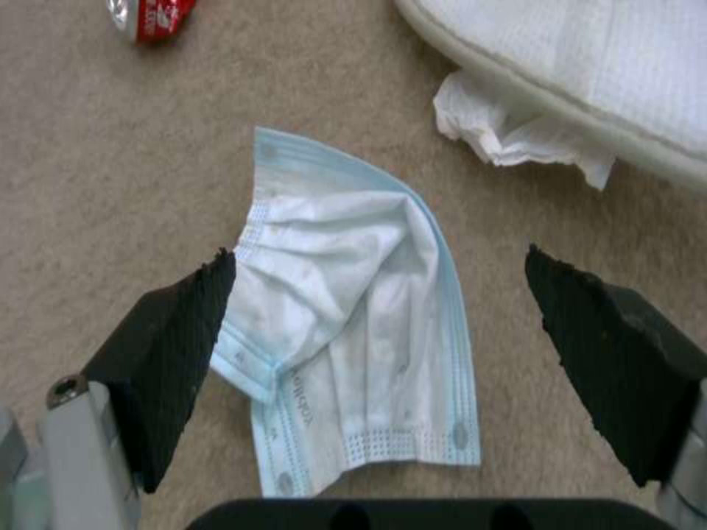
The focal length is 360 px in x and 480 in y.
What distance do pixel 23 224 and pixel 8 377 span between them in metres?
0.07

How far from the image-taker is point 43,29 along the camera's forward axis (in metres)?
0.26

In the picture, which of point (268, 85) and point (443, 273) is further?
point (268, 85)

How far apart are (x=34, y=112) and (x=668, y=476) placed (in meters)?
0.34

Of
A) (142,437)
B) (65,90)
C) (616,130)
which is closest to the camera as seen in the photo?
(142,437)

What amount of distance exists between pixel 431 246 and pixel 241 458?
0.11m

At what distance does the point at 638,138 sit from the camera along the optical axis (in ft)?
0.44

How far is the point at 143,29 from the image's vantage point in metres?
0.23

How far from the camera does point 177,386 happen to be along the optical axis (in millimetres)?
86

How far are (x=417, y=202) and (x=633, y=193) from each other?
4.30 inches

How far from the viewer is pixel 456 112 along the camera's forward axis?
0.19 meters

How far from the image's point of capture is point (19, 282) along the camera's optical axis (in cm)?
19.3

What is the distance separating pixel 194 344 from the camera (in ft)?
0.31

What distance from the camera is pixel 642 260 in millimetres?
162

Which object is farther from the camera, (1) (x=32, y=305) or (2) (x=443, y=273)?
(1) (x=32, y=305)

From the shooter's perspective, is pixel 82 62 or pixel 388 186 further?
pixel 82 62

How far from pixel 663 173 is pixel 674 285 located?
0.05 m

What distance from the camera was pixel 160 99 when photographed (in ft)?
0.74

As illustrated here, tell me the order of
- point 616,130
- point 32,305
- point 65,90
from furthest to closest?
point 65,90
point 32,305
point 616,130

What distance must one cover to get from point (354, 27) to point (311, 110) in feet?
0.18

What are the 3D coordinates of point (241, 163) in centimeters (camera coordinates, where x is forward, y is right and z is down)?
(20.2, -6.4, -4.3)

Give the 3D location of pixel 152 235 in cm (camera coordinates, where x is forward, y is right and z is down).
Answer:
(19.3, -10.9, -1.2)

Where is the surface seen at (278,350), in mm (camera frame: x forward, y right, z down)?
(149, -32, 27)
